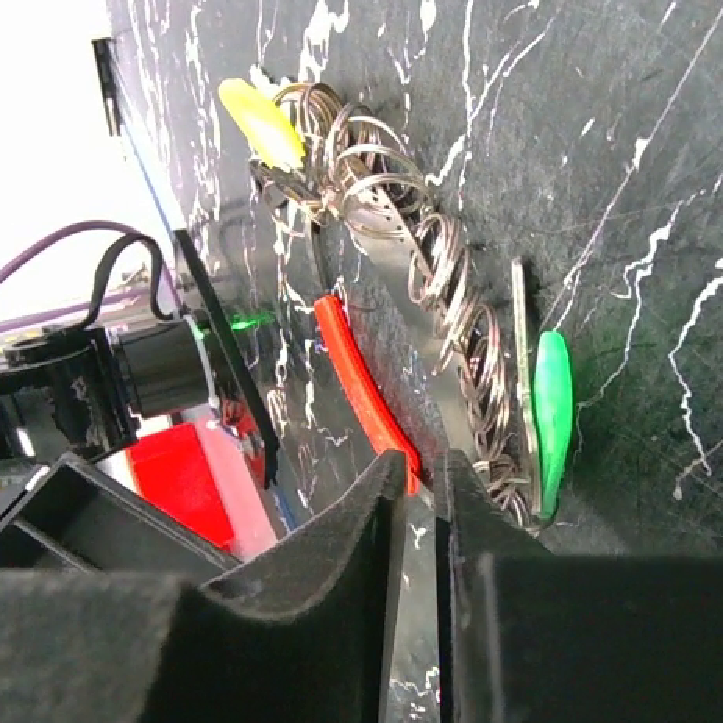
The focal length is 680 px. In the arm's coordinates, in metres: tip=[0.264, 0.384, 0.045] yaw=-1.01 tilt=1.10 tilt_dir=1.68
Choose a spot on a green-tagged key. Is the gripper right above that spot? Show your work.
Green-tagged key: pixel (555, 402)
Where the gripper would land: (501, 434)
Gap right in the picture ≈ 0.018 m
Gap up in the picture ≈ 0.017 m
Picture right, in the arm's axes = (cos(yaw), sin(yaw)) = (cos(-1.01), sin(-1.01)) = (0.532, -0.847)
Picture up, in the arm's axes = (-sin(yaw), cos(yaw)) = (0.847, 0.532)
Move = gap right × picture right + gap up × picture up = 0.018 × (0.532, -0.847) + 0.017 × (0.847, 0.532) = (0.024, -0.006) m
Target = tip + move = (0.264, 0.384) + (0.024, -0.006) = (0.288, 0.378) m
Length of the move = √(0.024² + (-0.006)²) = 0.025 m
Lined up (within 0.02 m)? 0.025 ≥ 0.02, so no
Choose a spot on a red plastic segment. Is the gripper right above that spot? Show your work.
Red plastic segment: pixel (380, 425)
Where the gripper would land: (501, 434)
Gap right in the picture ≈ -0.069 m
Gap up in the picture ≈ -0.033 m
Picture right, in the arm's axes = (cos(yaw), sin(yaw)) = (cos(-1.01), sin(-1.01)) = (0.532, -0.847)
Picture up, in the arm's axes = (-sin(yaw), cos(yaw)) = (0.847, 0.532)
Move = gap right × picture right + gap up × picture up = -0.069 × (0.532, -0.847) + (-0.033) × (0.847, 0.532) = (-0.065, 0.041) m
Target = tip + move = (0.264, 0.384) + (-0.065, 0.041) = (0.199, 0.425) m
Length of the move = √((-0.065)² + 0.041²) = 0.077 m
Lined up (within 0.02 m)? 0.077 ≥ 0.02, so no
